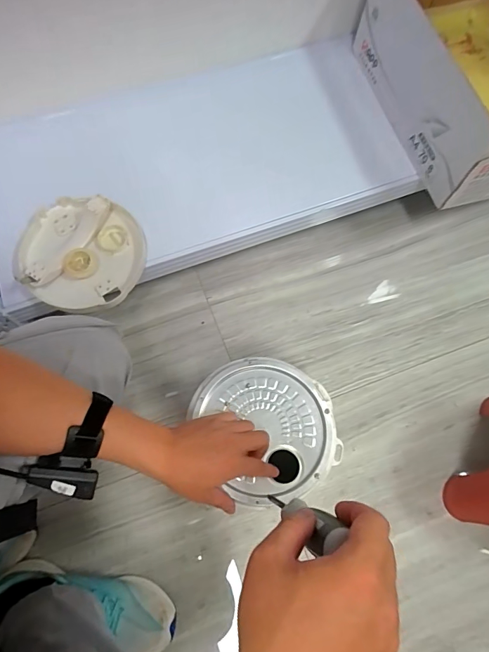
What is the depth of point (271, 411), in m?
0.534
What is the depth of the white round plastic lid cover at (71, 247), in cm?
67.1
